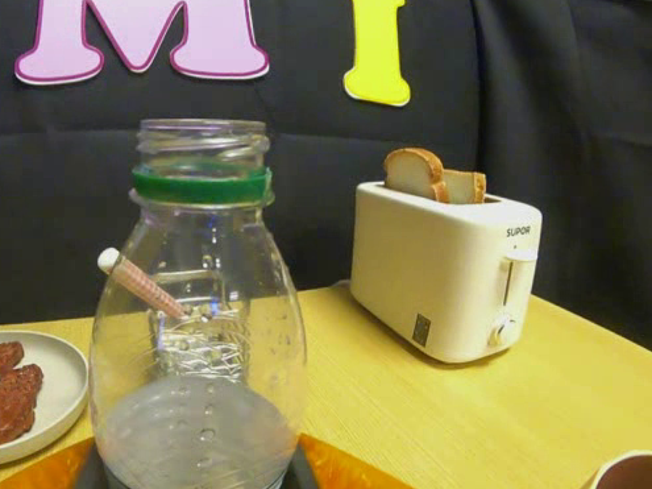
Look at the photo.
Of the surface at 137,215 and the wooden table located at 481,407, the more remote from the camera is the surface at 137,215.
From the surface at 300,8 to the surface at 33,252 it is 584 mm.
The 3D distance between the wooden table located at 481,407 and the surface at 428,392 comes to 52 mm.
The distance from the surface at 137,215 to the surface at 494,36 is 964 mm.
The scene depth at the surface at 300,8 is 606 mm.
